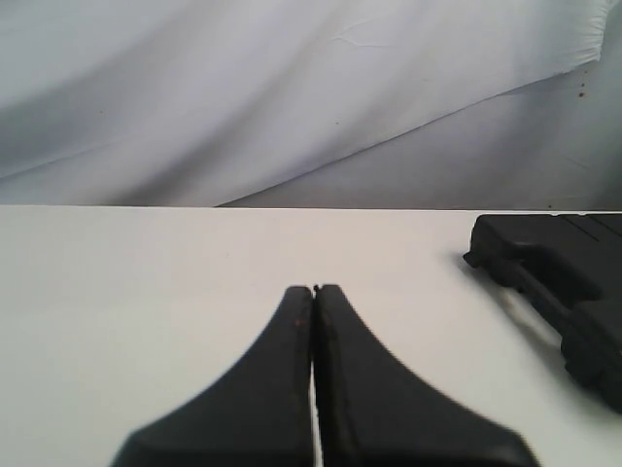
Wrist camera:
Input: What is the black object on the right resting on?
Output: a white tabletop
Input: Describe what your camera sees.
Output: Dark gripper fingers point over a mostly empty white table, with a black object partly in view on the right and a pale sheet hanging behind.
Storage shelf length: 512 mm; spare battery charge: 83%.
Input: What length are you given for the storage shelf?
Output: 512 mm
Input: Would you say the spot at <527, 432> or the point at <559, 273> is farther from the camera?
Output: Probably the point at <559, 273>.
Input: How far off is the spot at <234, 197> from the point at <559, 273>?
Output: Estimated: 63.9cm.
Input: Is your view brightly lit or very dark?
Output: It is brightly lit, with soft shadows on the surface.
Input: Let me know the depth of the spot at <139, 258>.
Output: It's about 56.3cm away.
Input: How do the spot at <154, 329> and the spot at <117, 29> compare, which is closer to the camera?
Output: The spot at <154, 329> is closer to the camera.
